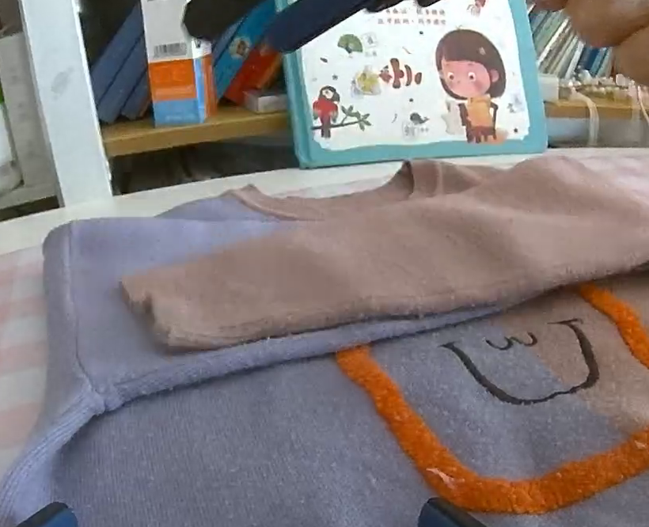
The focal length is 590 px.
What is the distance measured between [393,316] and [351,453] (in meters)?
0.074

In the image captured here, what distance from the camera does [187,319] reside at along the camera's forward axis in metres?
0.228

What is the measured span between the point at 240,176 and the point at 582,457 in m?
0.361

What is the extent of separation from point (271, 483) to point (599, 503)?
0.100 m

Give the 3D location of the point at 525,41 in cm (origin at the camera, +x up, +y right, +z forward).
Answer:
(22.0, 19.7, 52.4)

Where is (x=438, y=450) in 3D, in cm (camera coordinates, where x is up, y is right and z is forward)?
(-5.7, 3.7, 17.7)

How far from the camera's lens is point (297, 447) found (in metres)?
0.180

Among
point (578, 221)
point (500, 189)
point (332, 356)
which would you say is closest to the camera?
point (332, 356)

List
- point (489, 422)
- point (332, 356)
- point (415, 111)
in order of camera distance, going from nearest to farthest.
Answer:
point (489, 422) < point (332, 356) < point (415, 111)

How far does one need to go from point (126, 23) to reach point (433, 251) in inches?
14.13

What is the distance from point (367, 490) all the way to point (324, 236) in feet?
0.533

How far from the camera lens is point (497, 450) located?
0.176 meters

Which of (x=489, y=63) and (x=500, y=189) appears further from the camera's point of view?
(x=489, y=63)

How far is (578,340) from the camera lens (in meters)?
0.232

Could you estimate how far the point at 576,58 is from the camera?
631 mm

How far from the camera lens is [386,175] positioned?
18.20 inches

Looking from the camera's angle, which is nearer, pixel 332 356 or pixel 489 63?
pixel 332 356

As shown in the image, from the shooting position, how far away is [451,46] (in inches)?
19.79

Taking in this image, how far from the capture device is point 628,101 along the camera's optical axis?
596 mm

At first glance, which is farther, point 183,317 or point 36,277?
point 36,277

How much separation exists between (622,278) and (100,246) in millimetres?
272

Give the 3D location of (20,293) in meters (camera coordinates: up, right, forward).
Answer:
(-0.013, -0.172, 0.306)

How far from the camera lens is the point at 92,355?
0.215 meters
